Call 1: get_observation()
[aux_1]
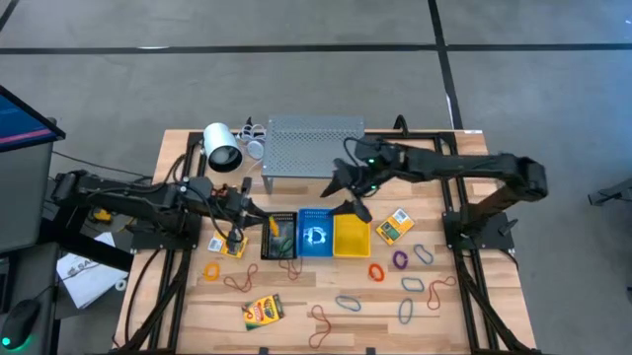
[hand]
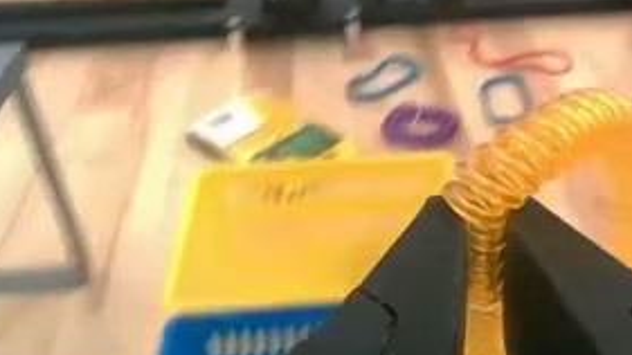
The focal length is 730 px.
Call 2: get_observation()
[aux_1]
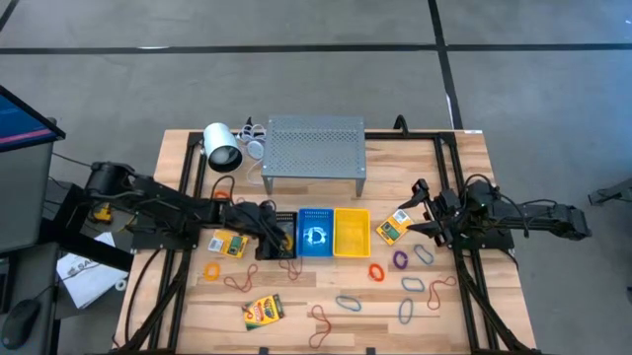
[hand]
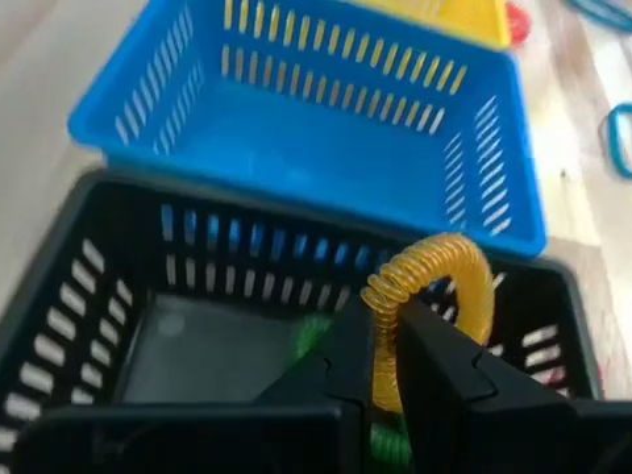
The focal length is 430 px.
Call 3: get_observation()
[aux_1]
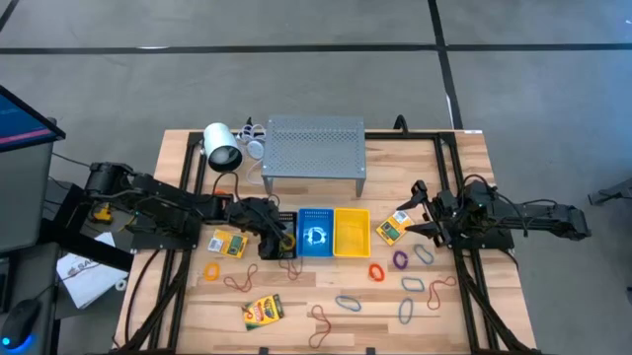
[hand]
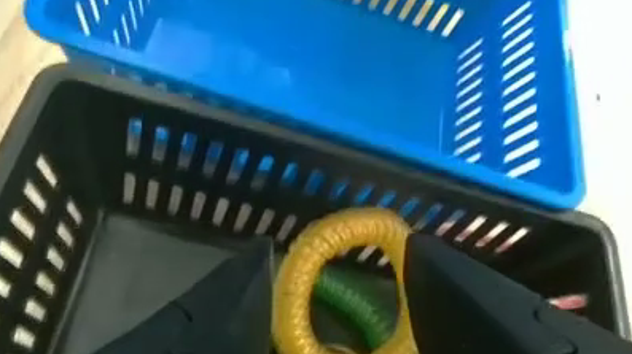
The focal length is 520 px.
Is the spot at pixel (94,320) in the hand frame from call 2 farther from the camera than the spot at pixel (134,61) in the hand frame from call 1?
No

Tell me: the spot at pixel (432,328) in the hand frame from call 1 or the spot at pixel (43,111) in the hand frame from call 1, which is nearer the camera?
The spot at pixel (432,328) in the hand frame from call 1

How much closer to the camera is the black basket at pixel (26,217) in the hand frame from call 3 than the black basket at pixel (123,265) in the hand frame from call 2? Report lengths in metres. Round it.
0.03 metres

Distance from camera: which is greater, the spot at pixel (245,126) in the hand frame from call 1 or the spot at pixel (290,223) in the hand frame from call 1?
The spot at pixel (245,126) in the hand frame from call 1

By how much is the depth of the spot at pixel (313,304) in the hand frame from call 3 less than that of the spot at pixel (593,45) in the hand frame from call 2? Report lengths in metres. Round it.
0.18 metres

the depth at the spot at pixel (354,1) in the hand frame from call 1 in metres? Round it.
0.67 metres

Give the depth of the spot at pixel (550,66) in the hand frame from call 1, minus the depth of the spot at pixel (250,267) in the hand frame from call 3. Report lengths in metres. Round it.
0.53 metres

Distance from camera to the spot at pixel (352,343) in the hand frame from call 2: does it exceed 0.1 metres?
No

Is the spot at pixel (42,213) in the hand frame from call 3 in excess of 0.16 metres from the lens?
No

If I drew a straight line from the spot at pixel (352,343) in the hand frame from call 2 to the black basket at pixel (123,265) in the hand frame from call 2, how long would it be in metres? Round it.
0.09 metres

